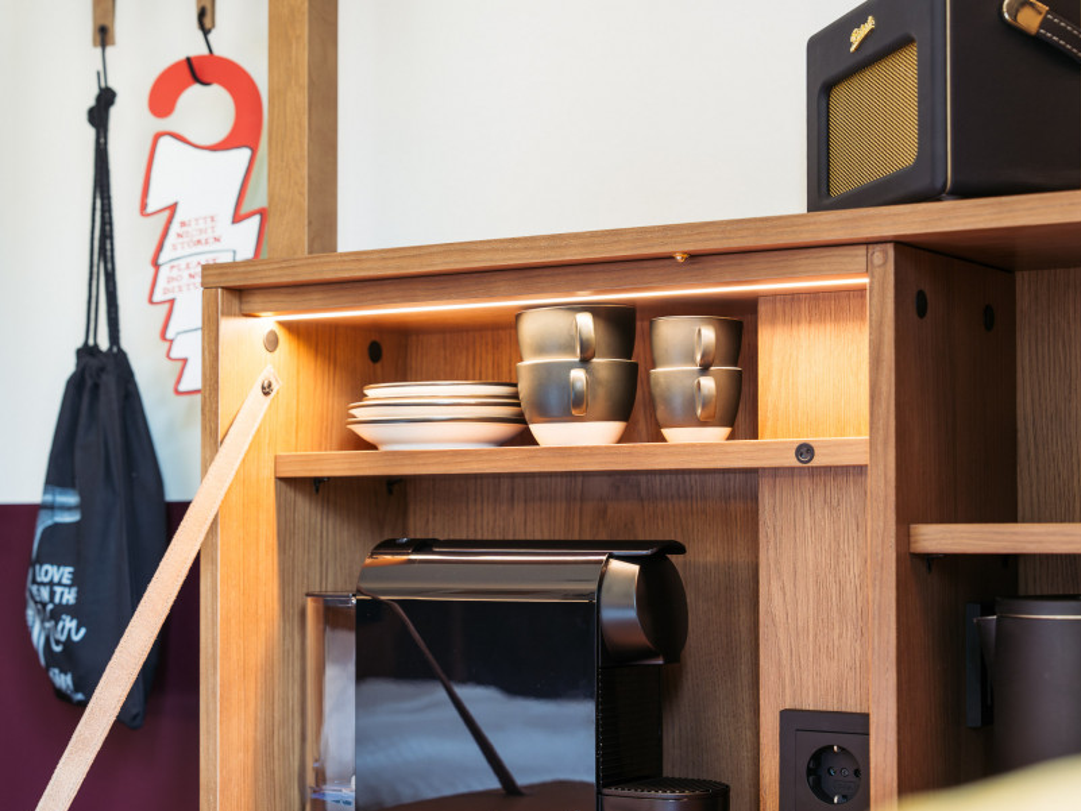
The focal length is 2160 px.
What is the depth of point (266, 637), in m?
1.894
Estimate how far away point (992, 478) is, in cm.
178.1
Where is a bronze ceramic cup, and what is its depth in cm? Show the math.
Position in the image: (576, 332)
Edges: (518, 333), (636, 331)
Size in the image = √((636 − 518)² + (333 − 331)²) = 118 px
Physical size ≈ 9.7 cm
Depth = focal length × physical size / size in the image = 2160 × 9.7 / 118 = 177.6 cm
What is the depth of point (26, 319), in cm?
239.7
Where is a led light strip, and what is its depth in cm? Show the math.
Position in the image: (583, 297)
Edges: (259, 313), (864, 281)
Size in the image = √((864 − 259)² + (313 − 281)²) = 606 px
Physical size ≈ 46.9 cm
Depth = focal length × physical size / size in the image = 2160 × 46.9 / 606 = 167.2 cm
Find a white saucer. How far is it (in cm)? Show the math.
Position in the image: (437, 432)
Edges: (354, 432), (525, 428)
Size in the image = √((525 − 354)² + (432 − 428)²) = 171 px
Physical size ≈ 14.7 cm
Depth = focal length × physical size / size in the image = 2160 × 14.7 / 171 = 185.7 cm
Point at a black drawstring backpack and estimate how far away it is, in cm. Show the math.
Position in the image: (96, 490)
Edges: (85, 701), (107, 85)
Size in the image = √((107 − 85)² + (701 − 85)²) = 616 px
Physical size ≈ 64.2 cm
Depth = focal length × physical size / size in the image = 2160 × 64.2 / 616 = 225.1 cm
